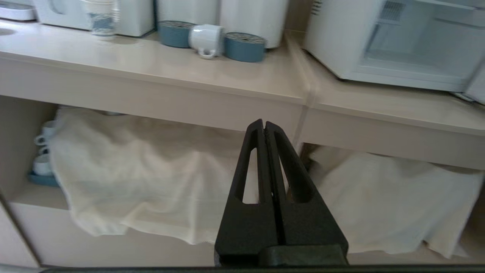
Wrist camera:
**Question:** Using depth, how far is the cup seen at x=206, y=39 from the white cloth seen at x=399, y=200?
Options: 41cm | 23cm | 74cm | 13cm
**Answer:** 74cm

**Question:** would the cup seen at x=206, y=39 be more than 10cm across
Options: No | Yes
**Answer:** No

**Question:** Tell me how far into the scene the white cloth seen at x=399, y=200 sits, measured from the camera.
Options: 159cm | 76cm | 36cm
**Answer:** 76cm

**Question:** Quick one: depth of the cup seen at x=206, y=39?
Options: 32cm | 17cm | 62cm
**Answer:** 62cm

